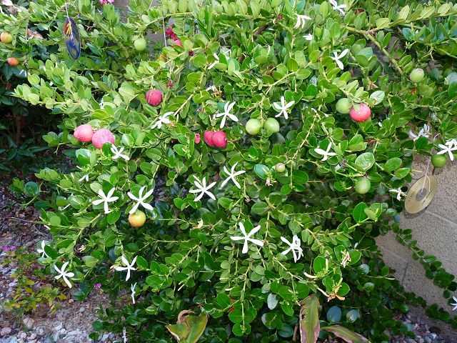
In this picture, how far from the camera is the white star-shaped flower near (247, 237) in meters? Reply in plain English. In this image, the depth of the white star-shaped flower near (247, 237) is roughly 1.24 meters.
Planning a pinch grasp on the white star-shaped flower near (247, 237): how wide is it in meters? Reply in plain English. A gripper closing on the white star-shaped flower near (247, 237) needs an opening of about 0.06 meters.
